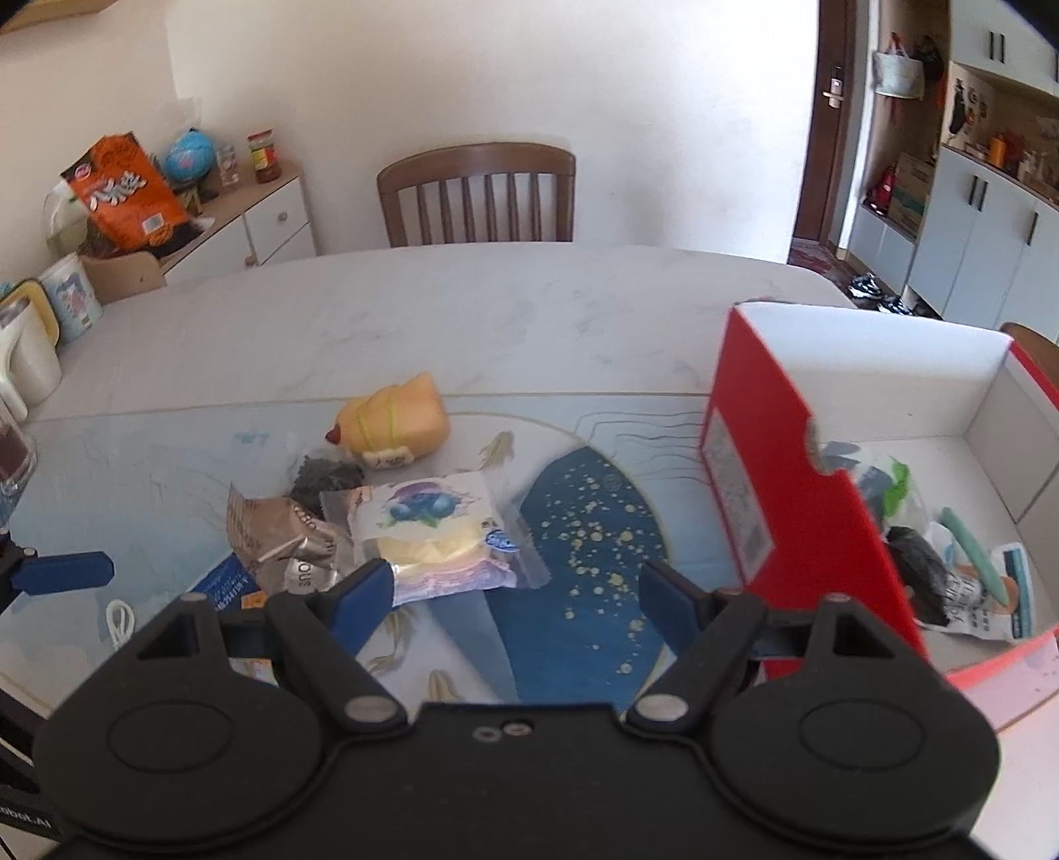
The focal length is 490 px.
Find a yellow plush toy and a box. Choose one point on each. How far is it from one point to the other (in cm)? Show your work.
Yellow plush toy: pixel (395, 425), depth ≈ 28.4 cm
Box: pixel (910, 398), depth ≈ 27.3 cm
Offset across the image ≈ 35.8 cm
Depth offset = 28.4 - 27.3 = 1.1 cm
Straight-line distance = √(offset across the image² + depth offset²) = √(35.8² + 1.1²) = 35.8 cm
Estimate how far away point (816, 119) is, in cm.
195.5
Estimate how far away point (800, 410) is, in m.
0.178
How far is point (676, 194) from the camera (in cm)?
105.2
